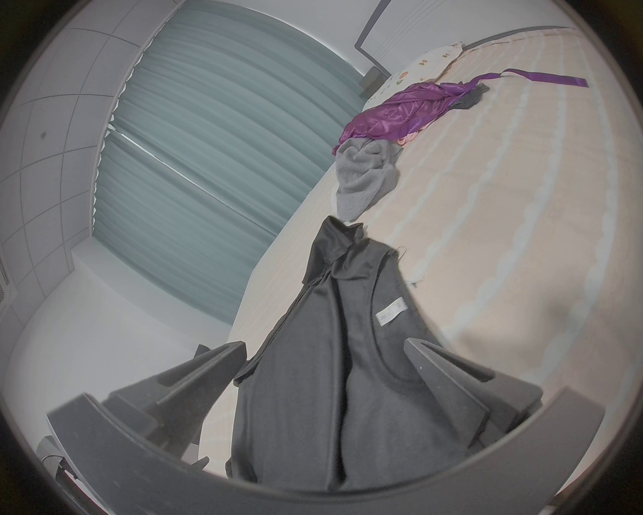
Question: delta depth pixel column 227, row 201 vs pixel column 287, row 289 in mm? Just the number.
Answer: 992

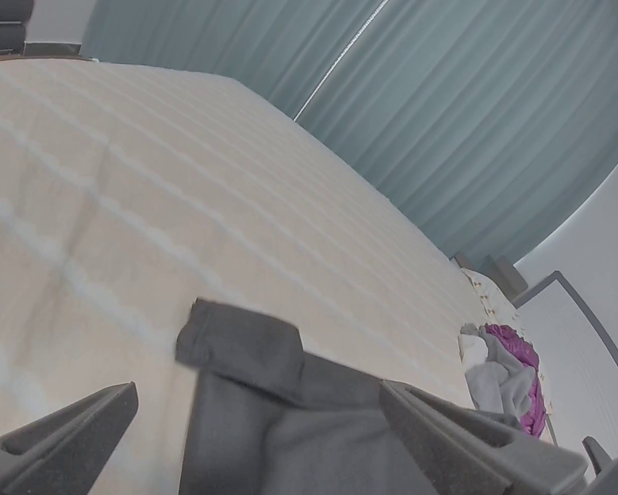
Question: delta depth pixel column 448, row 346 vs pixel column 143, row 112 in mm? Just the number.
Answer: 168

